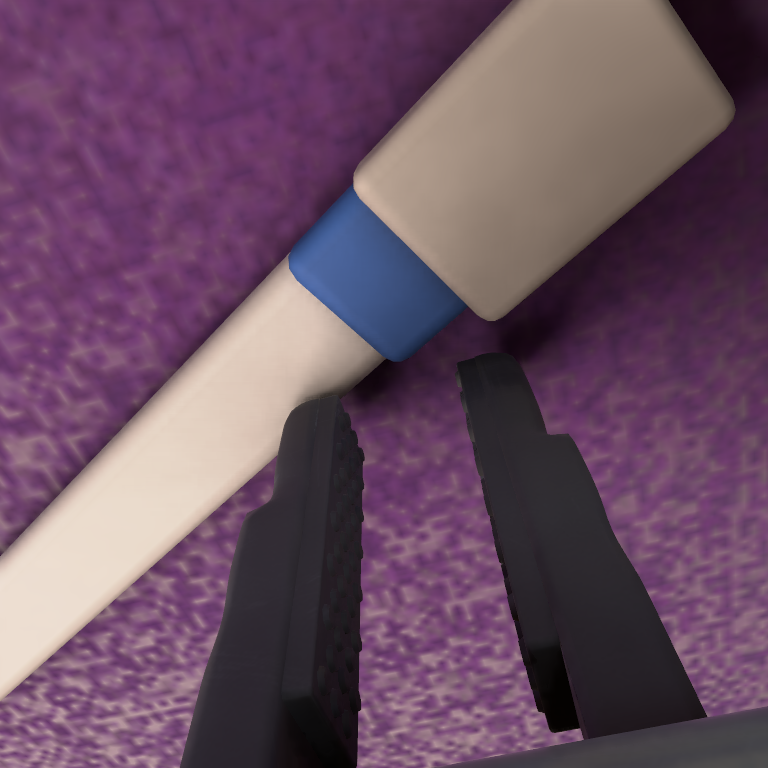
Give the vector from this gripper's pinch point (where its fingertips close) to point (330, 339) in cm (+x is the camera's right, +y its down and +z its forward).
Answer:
(-1.4, -0.4, -2.4)

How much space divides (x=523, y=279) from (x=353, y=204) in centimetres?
2.8

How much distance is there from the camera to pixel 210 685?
68 millimetres

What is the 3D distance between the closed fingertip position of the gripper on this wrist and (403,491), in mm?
29

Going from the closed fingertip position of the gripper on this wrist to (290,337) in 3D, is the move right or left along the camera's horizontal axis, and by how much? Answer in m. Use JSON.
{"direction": "left", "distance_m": 0.021}

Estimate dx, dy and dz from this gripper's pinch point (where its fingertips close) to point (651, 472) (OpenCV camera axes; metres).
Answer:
(0.055, 0.024, 0.005)

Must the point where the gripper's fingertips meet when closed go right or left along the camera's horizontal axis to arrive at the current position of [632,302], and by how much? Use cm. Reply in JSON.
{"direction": "right", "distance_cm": 4.3}

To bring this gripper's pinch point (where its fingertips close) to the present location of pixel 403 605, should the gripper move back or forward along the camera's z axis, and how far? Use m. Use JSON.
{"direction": "forward", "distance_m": 0.025}

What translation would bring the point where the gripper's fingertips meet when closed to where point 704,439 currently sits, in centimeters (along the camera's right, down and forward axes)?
(6.5, 1.6, 0.1)

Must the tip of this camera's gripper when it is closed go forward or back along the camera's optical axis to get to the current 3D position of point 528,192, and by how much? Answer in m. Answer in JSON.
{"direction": "back", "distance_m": 0.047}

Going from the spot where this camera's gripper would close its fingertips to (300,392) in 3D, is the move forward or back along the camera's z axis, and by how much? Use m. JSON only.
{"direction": "back", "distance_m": 0.018}

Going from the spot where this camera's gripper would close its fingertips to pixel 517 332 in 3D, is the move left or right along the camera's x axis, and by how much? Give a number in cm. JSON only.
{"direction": "right", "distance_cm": 2.2}

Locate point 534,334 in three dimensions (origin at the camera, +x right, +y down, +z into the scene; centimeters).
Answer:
(2.9, -1.0, 12.2)

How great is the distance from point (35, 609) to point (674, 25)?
0.165 meters

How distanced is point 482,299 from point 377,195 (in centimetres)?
2.2

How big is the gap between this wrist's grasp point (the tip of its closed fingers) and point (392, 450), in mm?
18

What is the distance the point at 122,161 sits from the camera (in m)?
0.105

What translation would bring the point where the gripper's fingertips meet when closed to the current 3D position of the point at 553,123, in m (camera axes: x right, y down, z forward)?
(0.018, -0.031, -0.051)

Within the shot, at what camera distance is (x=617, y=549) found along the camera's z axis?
0.068 meters

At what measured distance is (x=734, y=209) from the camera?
0.111m
